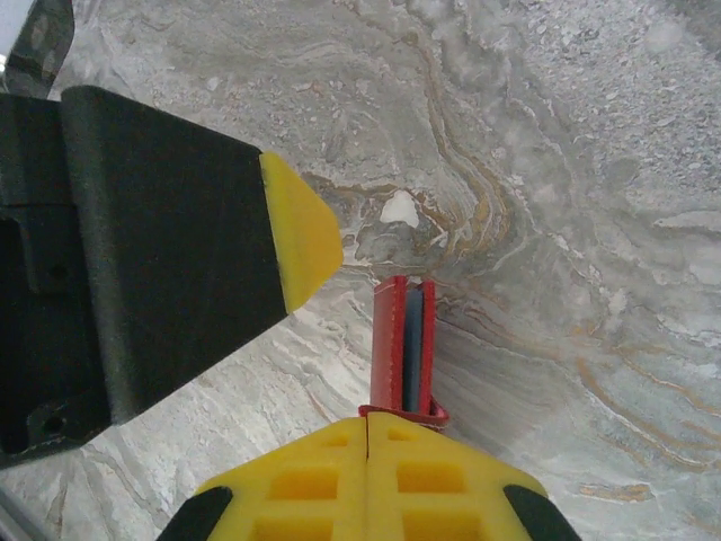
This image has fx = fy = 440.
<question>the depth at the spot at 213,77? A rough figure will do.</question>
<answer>Close to 31 cm.</answer>
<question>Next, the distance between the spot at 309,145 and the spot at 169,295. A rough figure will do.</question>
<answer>Somewhere around 19 cm.</answer>
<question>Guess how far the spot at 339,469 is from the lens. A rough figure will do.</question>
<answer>7 cm, roughly.</answer>
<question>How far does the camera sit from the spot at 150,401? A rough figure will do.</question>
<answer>Around 8 cm.</answer>
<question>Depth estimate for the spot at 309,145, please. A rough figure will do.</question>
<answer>Looks like 26 cm.</answer>
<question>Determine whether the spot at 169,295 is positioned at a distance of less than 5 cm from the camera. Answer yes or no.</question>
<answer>no</answer>
